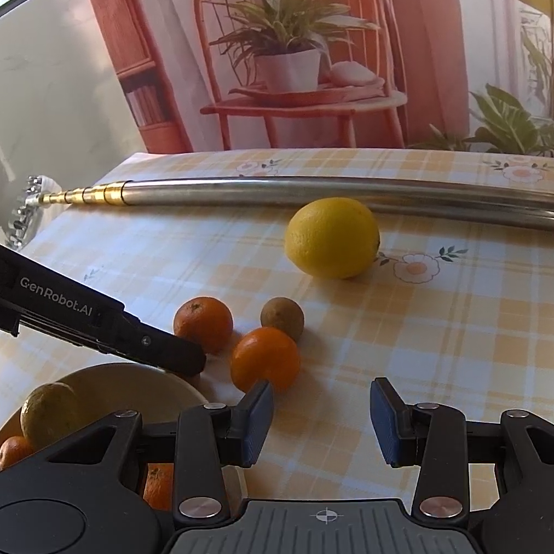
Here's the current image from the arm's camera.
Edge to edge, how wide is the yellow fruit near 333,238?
Around 60 mm

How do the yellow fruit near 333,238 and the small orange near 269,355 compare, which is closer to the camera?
The small orange

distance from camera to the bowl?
Around 217 mm

